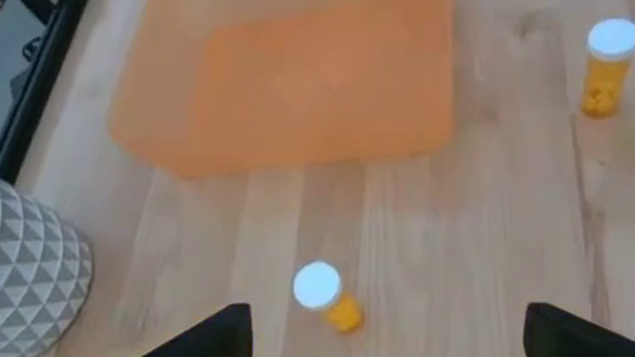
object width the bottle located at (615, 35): 23 millimeters
